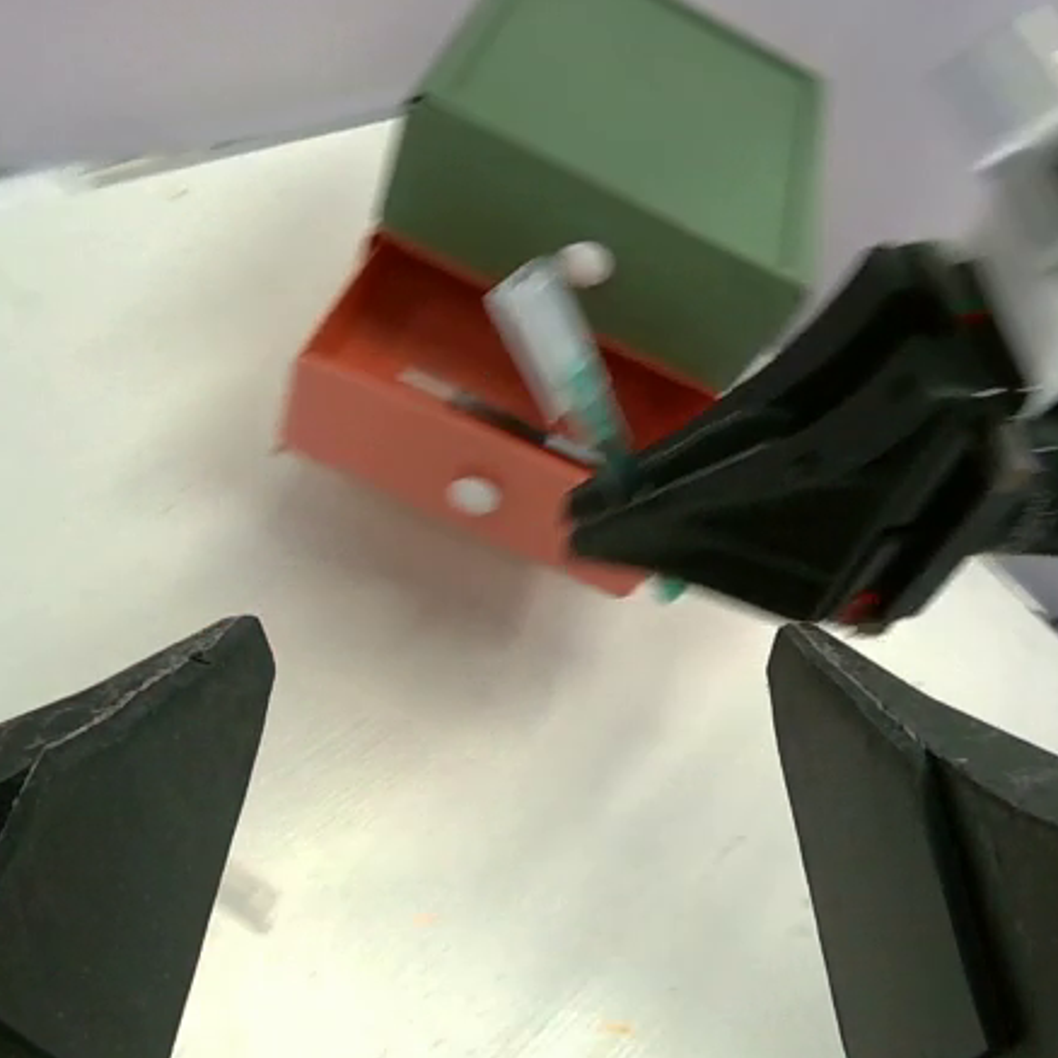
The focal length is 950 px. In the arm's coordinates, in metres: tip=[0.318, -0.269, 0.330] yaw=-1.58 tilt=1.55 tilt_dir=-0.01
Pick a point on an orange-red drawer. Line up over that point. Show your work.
Orange-red drawer: pixel (409, 315)
Where the gripper would land: (248, 1020)
Error right in the image: about 0.006 m
Error up in the image: about 0.327 m
Image right, in the arm's axes = (cos(yaw), sin(yaw)) = (cos(-1.58), sin(-1.58)) = (-0.009, -1.000)
Image up, in the arm's axes = (-sin(yaw), cos(yaw)) = (1.000, -0.009)
Move = error right * image right + error up * image up = 0.006 * (-0.009, -1.000) + 0.327 * (1.000, -0.009) = (0.327, -0.009) m
Target = tip + move = (0.318, -0.269) + (0.327, -0.009) = (0.645, -0.278) m
Length of the move = sqrt(0.327^2 + (-0.009)^2) = 0.327 m
Lined up before the move (within 0.02 m)? 0.327 >= 0.02, so no
